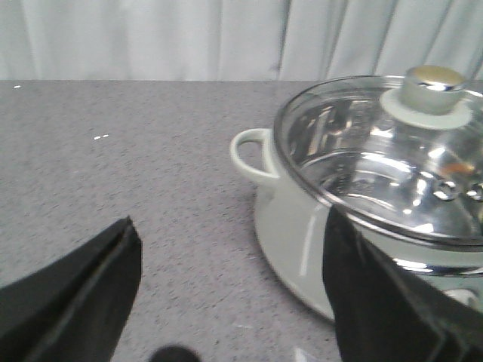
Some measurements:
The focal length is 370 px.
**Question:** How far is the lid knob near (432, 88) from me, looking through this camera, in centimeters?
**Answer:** 28.0 cm

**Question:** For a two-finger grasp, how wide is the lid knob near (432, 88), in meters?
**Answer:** 0.044 m

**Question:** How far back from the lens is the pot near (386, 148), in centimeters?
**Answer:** 42.1 cm

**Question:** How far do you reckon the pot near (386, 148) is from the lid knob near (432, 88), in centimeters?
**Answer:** 14.8 cm

